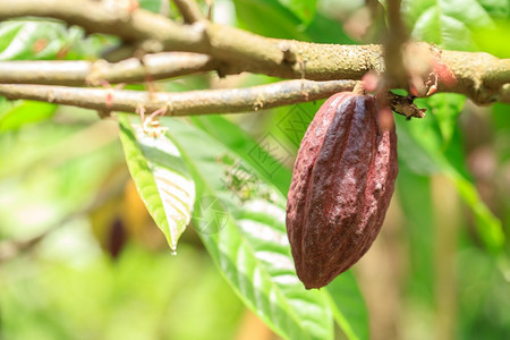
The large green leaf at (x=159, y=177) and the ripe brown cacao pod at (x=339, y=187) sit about 19.4 cm from each other.
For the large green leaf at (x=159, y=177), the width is 4.6 cm.
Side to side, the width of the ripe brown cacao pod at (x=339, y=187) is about 7.5 cm.
